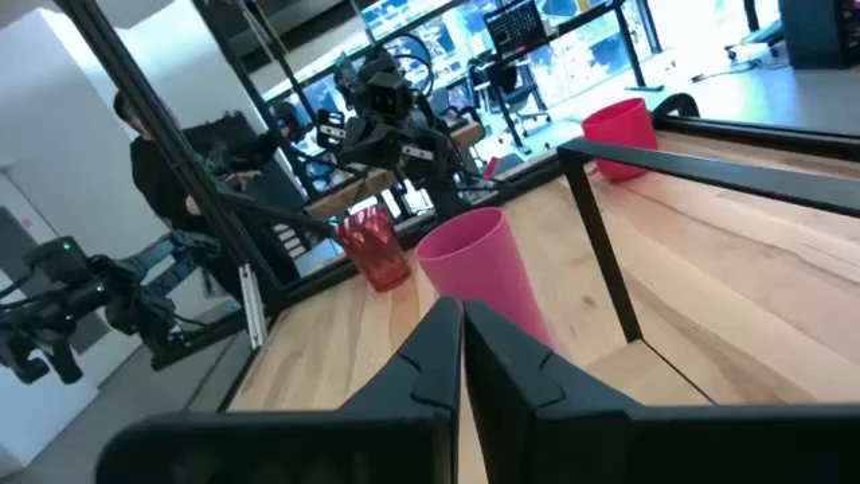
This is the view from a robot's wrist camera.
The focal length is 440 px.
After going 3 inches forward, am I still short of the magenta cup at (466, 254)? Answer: yes
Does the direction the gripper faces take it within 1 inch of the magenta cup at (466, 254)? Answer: no
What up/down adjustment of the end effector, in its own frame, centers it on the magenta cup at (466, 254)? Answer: down: 2.4 inches
